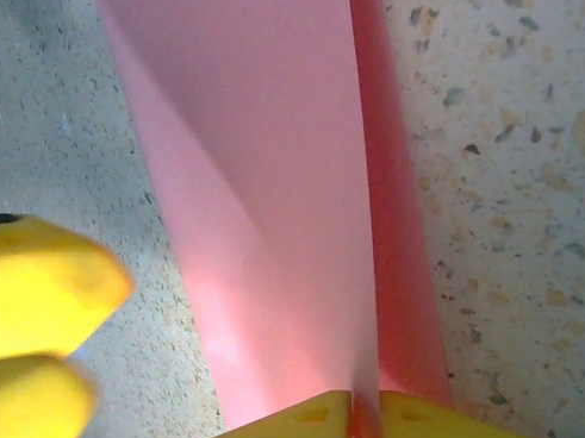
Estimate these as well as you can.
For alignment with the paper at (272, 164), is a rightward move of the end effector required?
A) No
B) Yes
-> A
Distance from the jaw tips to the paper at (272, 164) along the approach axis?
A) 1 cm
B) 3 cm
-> B
